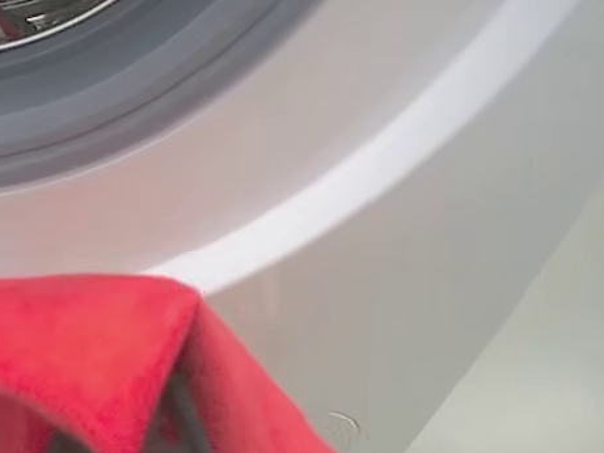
Prompt: Please tell me the depth of the spot at <84, 229> as seen from the camera.
[a] 86.1 centimeters
[b] 23.9 centimeters
[c] 36.6 centimeters
[d] 56.2 centimeters
Response: b

Prompt: How far does the camera sit from the spot at <578, 389>?
[a] 22.1 centimeters
[b] 31.6 centimeters
[c] 64.9 centimeters
[d] 45.3 centimeters
Response: c

Prompt: At what distance from the camera does the spot at <216, 168> appear?
[a] 13.7 centimeters
[b] 24.6 centimeters
[c] 79.3 centimeters
[d] 44.2 centimeters
Response: b

Prompt: how far away is the spot at <577, 337> from the camera in this shot
[a] 46.4 centimeters
[b] 70.6 centimeters
Response: b

Prompt: Need depth of the spot at <347, 75> from the camera.
[a] 24.4 centimeters
[b] 42.1 centimeters
Response: a

Prompt: The spot at <126, 214> is how far from the camera?
[a] 8.7 centimeters
[b] 14.5 centimeters
[c] 24.2 centimeters
[d] 5.2 centimeters
Response: c

Prompt: Depth reading at the spot at <42, 49>?
[a] 15.4 centimeters
[b] 10.3 centimeters
[c] 23.1 centimeters
[d] 34.6 centimeters
Response: c

